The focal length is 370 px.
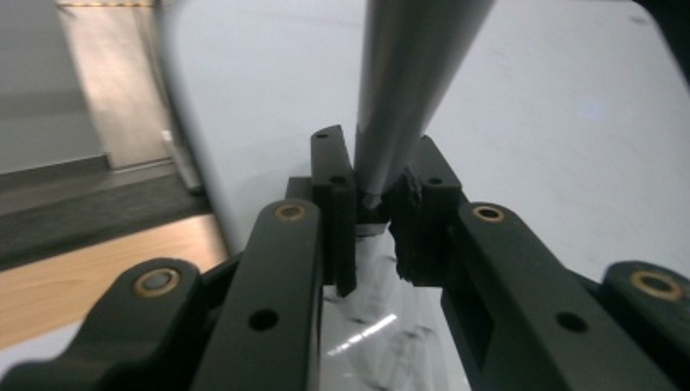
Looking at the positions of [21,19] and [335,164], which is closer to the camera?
[335,164]

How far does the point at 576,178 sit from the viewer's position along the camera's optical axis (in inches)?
7.57

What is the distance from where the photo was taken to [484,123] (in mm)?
170

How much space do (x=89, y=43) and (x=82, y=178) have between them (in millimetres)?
1616

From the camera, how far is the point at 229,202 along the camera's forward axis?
0.105 metres

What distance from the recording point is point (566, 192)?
0.185m

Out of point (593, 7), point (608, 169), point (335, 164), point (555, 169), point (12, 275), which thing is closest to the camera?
point (335, 164)

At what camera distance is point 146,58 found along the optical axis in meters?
2.396

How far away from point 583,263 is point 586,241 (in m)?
0.013

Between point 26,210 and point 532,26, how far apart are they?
1.522 metres

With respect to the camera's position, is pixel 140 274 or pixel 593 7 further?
pixel 593 7

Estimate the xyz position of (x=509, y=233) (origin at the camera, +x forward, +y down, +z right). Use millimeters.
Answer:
(73, 7, 32)

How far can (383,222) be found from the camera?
107 mm

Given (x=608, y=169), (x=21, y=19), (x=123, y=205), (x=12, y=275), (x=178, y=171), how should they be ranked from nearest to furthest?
(x=608, y=169) < (x=12, y=275) < (x=21, y=19) < (x=123, y=205) < (x=178, y=171)

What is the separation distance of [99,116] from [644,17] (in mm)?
2020

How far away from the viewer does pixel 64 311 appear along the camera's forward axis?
0.279m

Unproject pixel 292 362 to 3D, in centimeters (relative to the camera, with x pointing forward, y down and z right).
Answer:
(4.8, 2.2, -0.7)

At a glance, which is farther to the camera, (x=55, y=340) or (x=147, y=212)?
(x=147, y=212)

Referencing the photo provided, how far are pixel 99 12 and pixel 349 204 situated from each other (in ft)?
12.644

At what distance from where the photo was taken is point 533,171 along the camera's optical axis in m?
0.177

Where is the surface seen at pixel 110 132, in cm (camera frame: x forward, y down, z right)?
(164.5, -28.3, -105.2)

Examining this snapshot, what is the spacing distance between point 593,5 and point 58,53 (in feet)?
4.620

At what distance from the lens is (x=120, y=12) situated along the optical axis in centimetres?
309.3
